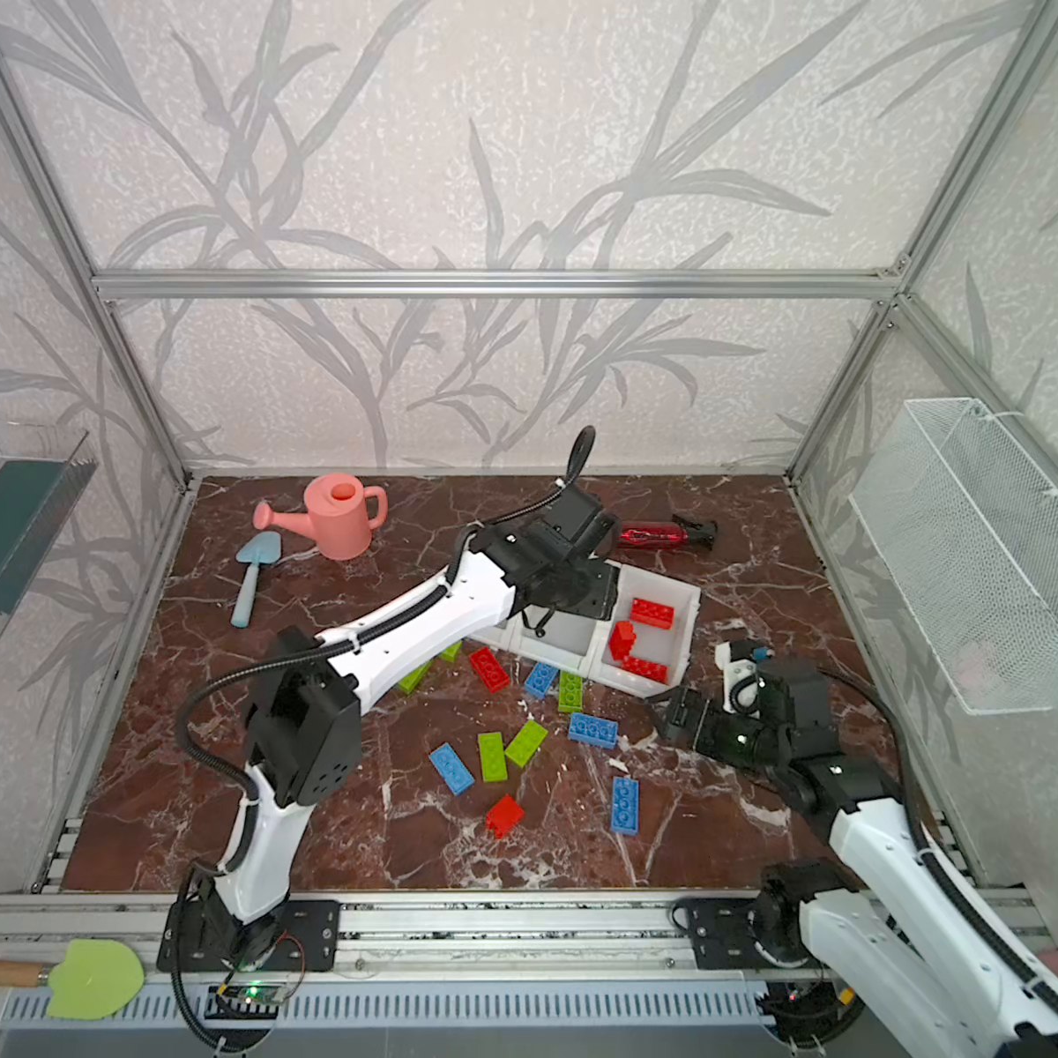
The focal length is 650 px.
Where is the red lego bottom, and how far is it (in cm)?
(506, 813), 82.1 cm
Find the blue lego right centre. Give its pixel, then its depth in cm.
(582, 728), 89.9 cm
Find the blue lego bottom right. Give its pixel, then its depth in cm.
(626, 795), 83.6 cm
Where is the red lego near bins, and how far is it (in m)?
(485, 664), 0.957 m
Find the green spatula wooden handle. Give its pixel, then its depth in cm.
(95, 979), 72.3 cm
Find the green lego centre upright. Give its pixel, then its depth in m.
(492, 756), 0.885 m
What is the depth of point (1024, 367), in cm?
78.9
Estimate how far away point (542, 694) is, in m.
0.931
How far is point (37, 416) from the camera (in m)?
0.878
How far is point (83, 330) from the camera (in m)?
0.969
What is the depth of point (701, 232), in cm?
92.7
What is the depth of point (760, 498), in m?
1.204
